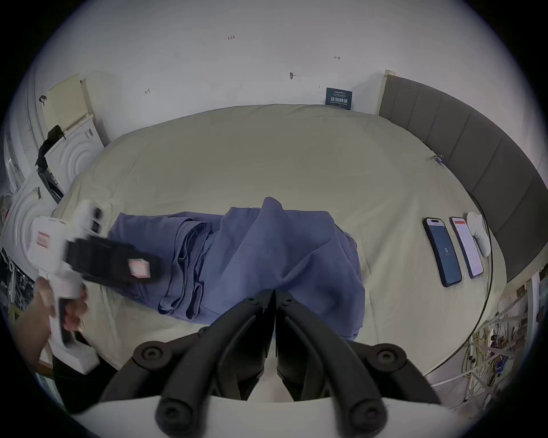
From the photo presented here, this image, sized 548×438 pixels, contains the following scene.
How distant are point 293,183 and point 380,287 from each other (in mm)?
233

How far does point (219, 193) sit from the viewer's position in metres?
0.291

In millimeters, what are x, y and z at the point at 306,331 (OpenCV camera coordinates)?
(15, 51, 61)

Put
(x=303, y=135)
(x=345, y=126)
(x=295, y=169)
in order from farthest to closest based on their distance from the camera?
(x=345, y=126) > (x=303, y=135) > (x=295, y=169)

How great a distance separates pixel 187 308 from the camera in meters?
0.172

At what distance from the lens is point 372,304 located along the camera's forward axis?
16.8cm

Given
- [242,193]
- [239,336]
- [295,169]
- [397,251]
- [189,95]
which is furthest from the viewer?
[189,95]

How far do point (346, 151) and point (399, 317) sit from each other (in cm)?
39.5

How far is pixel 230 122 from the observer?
566 mm

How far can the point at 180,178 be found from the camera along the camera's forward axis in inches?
12.90

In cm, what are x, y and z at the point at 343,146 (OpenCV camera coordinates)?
(19.5, -20.5, 40.1)

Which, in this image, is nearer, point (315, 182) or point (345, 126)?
point (315, 182)

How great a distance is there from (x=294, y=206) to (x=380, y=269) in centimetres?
17.1

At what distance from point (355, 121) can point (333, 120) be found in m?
0.114

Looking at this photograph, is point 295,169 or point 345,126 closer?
point 295,169

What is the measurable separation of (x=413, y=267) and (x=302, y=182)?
0.839ft

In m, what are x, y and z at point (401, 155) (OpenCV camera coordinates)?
(0.401, -0.202, 0.381)

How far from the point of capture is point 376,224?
0.241 metres

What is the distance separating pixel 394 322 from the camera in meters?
0.147

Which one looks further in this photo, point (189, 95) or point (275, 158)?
point (189, 95)

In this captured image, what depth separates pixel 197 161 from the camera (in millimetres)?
371

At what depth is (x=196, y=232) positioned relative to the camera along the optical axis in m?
0.230

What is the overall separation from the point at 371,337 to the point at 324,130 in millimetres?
566
